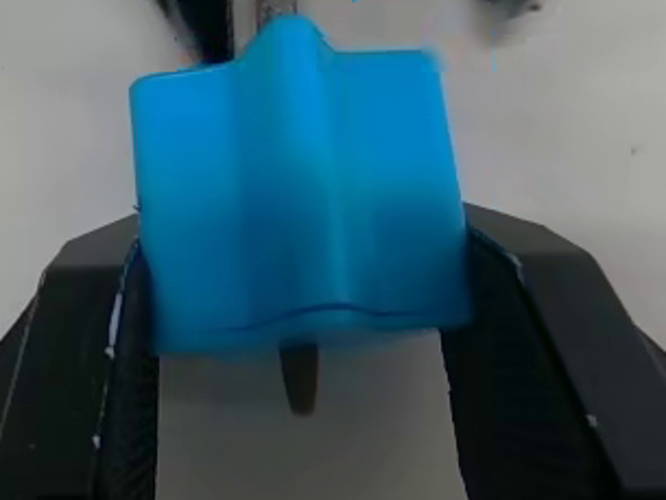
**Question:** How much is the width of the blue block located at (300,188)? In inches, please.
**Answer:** 1.2 in.

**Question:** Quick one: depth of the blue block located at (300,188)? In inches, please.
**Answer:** 3.0 in.

